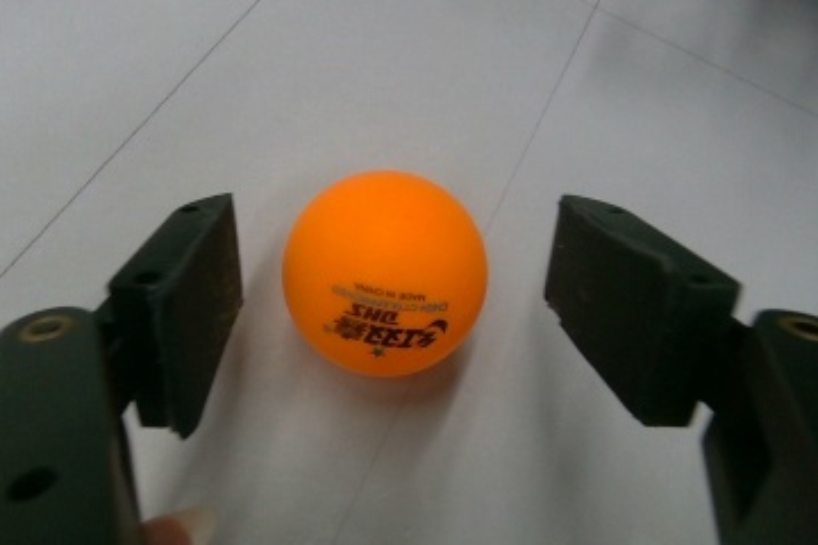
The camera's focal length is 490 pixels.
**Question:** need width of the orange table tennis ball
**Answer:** The orange table tennis ball has a width of 3.6 cm.

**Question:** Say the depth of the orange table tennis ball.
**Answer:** Along the camera's viewing axis, the orange table tennis ball is 8.1 cm out.

